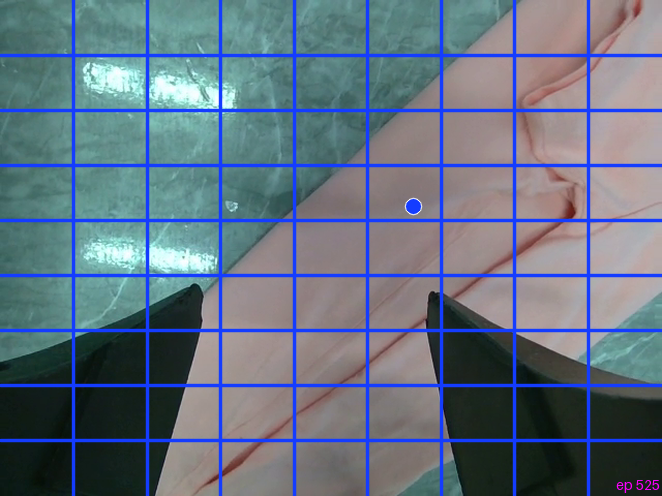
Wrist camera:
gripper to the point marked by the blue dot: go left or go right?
right
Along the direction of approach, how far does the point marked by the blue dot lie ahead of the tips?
4.0 inches
